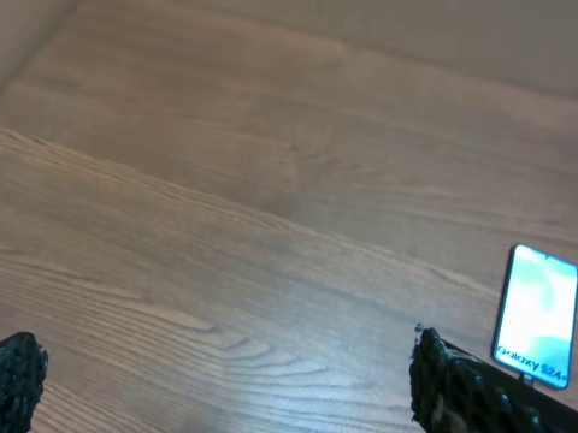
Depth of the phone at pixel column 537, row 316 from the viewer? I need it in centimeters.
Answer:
45.3cm
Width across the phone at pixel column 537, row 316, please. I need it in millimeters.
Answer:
82mm
